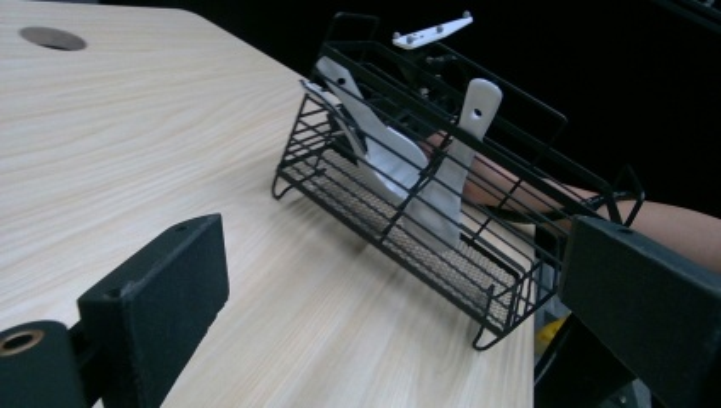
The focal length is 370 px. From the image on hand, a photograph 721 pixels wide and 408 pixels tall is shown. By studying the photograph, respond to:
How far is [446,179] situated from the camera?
221 mm

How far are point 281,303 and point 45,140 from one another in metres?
0.200

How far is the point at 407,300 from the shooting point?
0.893 feet

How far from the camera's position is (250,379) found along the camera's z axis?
18.4 centimetres

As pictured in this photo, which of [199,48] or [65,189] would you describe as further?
[199,48]

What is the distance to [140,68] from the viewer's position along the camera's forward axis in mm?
374

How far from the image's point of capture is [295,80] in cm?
51.2

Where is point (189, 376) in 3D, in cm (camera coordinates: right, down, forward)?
(-8.1, 8.2, 17.4)

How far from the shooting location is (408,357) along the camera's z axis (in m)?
0.233

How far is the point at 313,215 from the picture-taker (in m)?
0.304

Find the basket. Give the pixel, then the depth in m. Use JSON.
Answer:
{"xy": [425, 179], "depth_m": 0.232}

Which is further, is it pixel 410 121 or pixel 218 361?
pixel 410 121

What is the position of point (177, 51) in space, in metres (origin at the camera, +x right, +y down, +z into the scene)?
(-0.218, -0.182, 0.437)

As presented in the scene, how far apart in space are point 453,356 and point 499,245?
6.71 inches

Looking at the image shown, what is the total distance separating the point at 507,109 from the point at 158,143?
115.4cm

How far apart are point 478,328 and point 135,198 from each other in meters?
0.260

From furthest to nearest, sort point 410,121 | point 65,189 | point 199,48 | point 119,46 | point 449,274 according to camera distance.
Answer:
point 199,48 > point 119,46 > point 410,121 > point 449,274 > point 65,189

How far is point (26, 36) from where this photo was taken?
1.114ft
